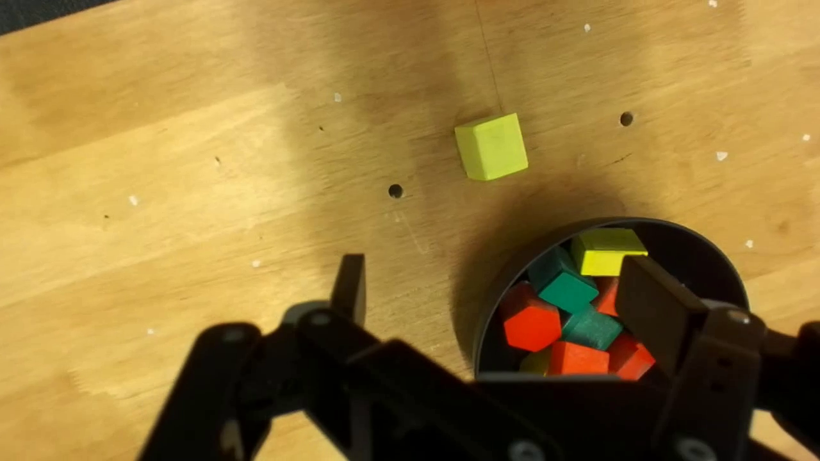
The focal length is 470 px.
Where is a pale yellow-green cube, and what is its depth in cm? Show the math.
Location: (496, 148)
Opposite edges: (460, 156), (523, 141)
Size in the image = sqrt((523 - 460)**2 + (156 - 141)**2) = 65 px
True size ~ 4.0 cm
Depth = focal length * true size / size in the image = 470 * 4.0 / 65 = 28.9 cm
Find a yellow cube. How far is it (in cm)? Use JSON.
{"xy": [606, 255], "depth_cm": 28.1}
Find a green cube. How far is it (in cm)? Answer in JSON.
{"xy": [570, 292], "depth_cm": 29.1}
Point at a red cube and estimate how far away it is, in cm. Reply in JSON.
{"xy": [533, 328], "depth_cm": 29.5}
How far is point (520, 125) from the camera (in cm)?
30.3
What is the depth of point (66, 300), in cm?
30.0
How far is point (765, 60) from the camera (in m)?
0.310
